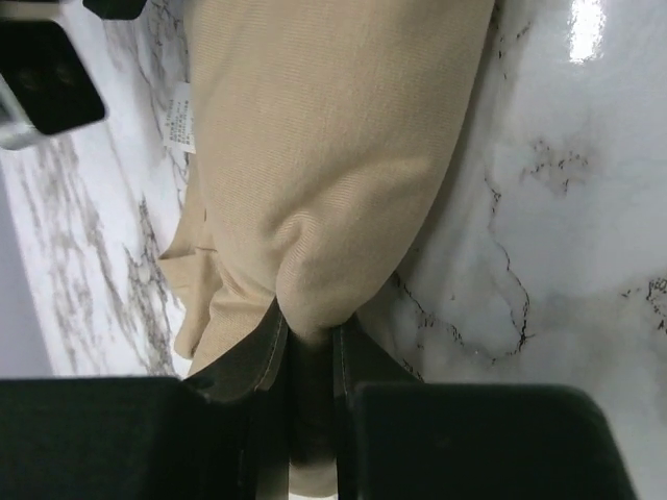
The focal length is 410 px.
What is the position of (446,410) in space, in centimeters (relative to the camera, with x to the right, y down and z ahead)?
(0.9, 1.2, 3.2)

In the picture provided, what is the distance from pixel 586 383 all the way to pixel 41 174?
44.4 centimetres

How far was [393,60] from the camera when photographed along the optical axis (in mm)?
96

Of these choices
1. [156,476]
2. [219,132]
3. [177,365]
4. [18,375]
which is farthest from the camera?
[18,375]

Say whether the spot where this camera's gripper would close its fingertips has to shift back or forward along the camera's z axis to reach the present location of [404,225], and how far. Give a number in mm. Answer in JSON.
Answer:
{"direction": "back", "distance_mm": 35}

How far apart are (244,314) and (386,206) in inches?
2.92

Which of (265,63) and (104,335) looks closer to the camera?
(265,63)

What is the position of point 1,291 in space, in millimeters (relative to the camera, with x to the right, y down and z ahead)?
(-410, 44, 495)

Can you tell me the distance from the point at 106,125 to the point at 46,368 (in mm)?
436

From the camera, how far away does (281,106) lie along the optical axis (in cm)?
10.7

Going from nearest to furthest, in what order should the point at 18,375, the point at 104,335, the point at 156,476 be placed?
the point at 156,476, the point at 104,335, the point at 18,375

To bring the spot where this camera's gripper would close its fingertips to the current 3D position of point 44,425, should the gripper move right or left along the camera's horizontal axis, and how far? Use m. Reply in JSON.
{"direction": "left", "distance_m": 0.016}

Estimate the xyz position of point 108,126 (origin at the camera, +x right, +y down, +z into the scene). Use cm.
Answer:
(-14.9, -8.4, 26.5)

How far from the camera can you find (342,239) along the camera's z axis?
4.22 inches

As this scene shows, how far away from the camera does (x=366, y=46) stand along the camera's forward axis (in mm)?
96

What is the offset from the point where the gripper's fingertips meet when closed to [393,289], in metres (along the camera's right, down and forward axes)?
(0.027, -0.006, 0.002)

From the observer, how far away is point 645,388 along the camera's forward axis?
0.349ft

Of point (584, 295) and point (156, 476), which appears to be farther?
point (584, 295)

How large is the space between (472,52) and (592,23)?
0.027 meters

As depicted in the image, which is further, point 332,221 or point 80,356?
point 80,356

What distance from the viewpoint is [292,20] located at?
10.3cm

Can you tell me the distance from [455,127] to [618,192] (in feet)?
0.142

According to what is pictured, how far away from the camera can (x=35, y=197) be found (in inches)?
15.82

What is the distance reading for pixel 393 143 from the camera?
10.4 centimetres

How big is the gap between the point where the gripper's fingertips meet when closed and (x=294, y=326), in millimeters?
40

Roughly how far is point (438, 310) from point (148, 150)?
19.3 cm

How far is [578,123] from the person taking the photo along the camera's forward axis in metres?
0.102
